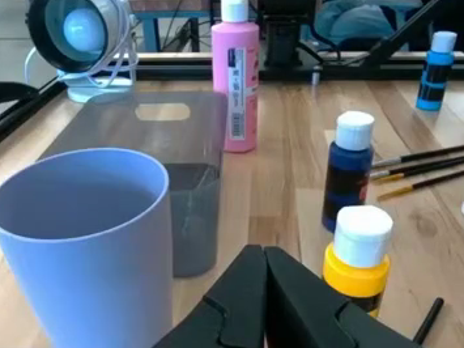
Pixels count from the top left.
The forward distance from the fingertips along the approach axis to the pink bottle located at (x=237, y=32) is 36.4 cm.
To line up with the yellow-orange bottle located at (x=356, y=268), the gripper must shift right.
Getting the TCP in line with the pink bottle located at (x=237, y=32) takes 0.0 cm left and 6.9 cm up.
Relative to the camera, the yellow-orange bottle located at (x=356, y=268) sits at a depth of 21.2 cm.
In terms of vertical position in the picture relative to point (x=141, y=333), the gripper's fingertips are further up.
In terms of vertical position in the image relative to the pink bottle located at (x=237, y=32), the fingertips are further down.
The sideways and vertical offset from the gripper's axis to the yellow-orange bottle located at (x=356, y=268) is 5.5 cm right and 4.9 cm down.
